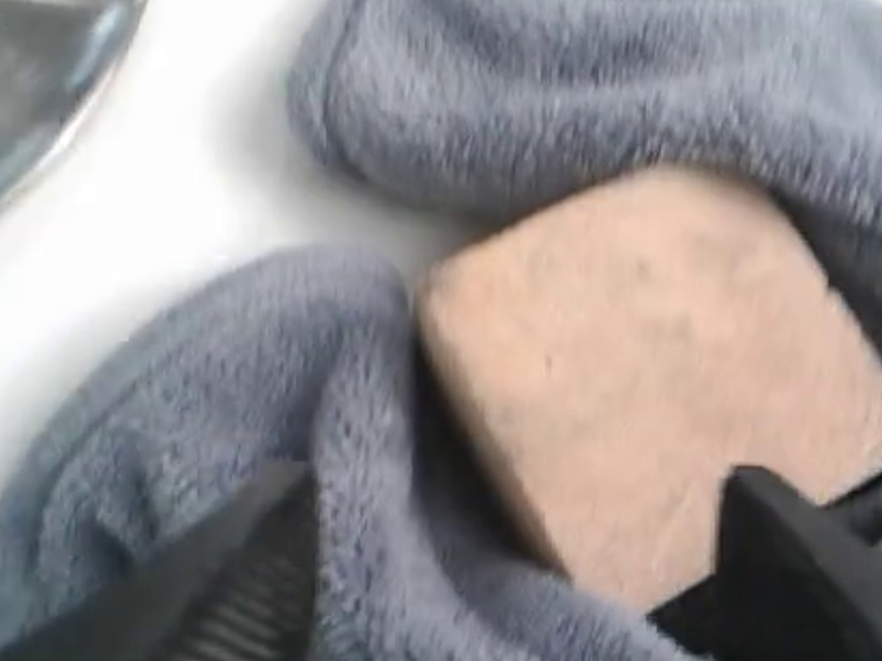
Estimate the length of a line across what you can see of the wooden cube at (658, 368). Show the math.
Actual size: about 8.2 cm
Opposite edges: (487, 471), (822, 270)
Size in the image = sqrt((822 - 487)^2 + (471 - 270)^2) = 391 px
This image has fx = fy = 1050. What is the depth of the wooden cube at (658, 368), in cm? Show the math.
Distance from the camera = focal length * actual size / size in the image = 1050 * 8.2 / 391 = 22.0 cm
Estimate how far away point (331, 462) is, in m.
0.213
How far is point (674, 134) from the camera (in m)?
0.224
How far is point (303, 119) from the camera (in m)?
0.282
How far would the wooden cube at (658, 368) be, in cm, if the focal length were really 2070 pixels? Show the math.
Distance from the camera = focal length * actual size / size in the image = 2070 * 8.2 / 391 = 43.4 cm
